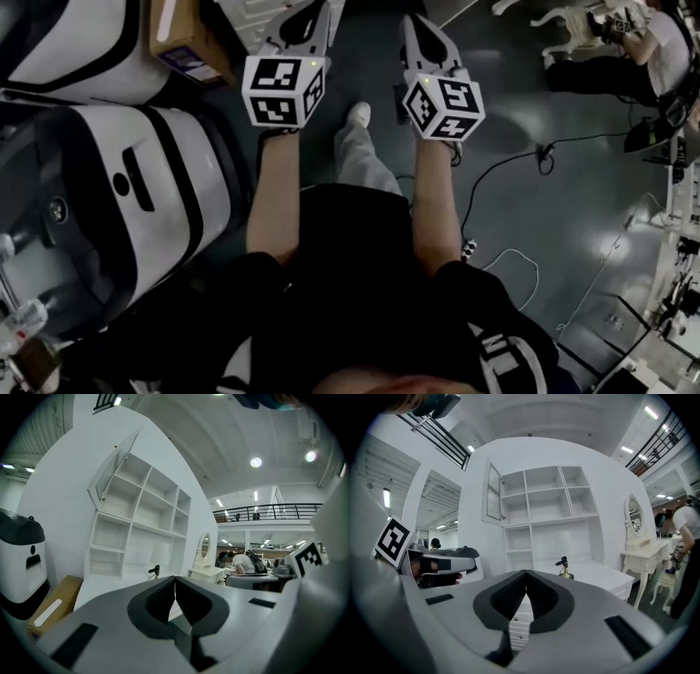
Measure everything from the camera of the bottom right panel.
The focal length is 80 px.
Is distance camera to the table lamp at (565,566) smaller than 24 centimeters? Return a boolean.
false
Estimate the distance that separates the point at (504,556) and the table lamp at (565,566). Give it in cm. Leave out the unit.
77.2
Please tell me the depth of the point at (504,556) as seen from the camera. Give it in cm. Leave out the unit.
105.7
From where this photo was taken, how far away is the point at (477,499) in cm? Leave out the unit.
122.9
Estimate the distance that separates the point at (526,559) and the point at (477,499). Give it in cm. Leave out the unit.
124.5
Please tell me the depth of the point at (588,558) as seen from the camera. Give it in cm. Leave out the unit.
81.3
